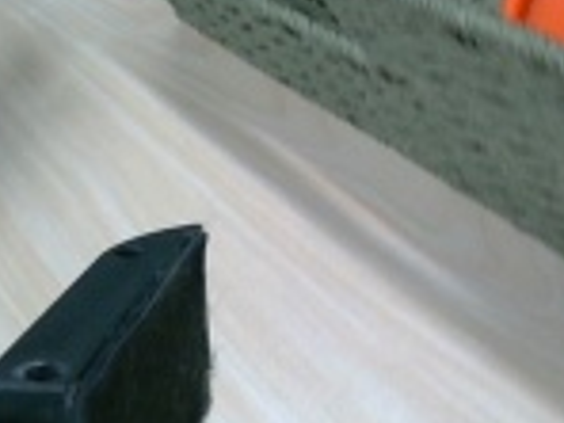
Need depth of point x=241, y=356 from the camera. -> 327mm
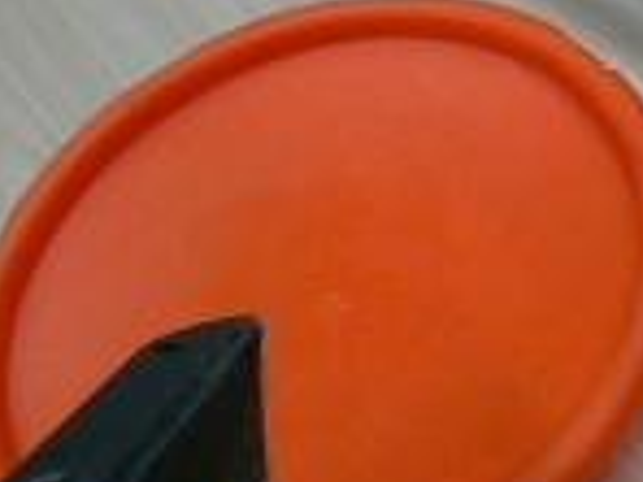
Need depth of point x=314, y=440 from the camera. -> 184mm
